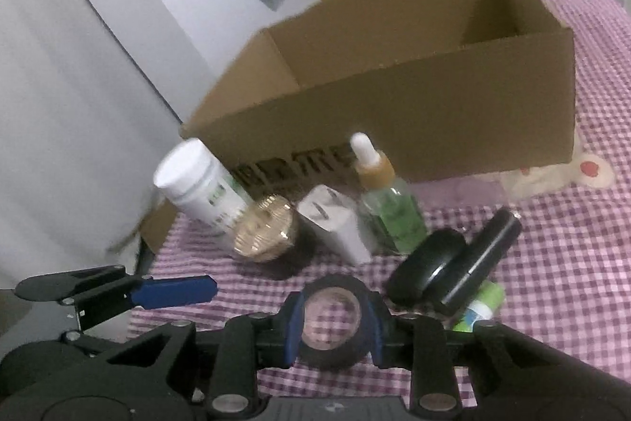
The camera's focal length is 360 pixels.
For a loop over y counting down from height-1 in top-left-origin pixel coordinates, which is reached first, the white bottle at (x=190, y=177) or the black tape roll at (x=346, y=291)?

The black tape roll

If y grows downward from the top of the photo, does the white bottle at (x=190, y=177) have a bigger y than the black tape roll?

No

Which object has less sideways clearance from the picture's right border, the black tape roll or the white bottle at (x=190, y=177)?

The black tape roll

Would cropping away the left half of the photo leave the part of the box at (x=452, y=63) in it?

Yes

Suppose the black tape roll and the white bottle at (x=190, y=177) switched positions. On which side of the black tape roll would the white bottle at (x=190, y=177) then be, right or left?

Right

